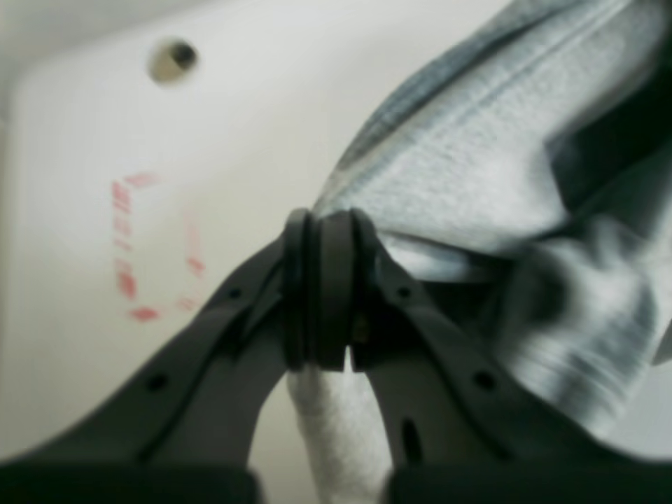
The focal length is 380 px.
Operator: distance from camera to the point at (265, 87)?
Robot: 42.9 cm
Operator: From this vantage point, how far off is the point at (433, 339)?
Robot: 7.0 cm
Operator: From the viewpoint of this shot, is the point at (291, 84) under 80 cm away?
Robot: yes
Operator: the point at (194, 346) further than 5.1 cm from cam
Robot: yes
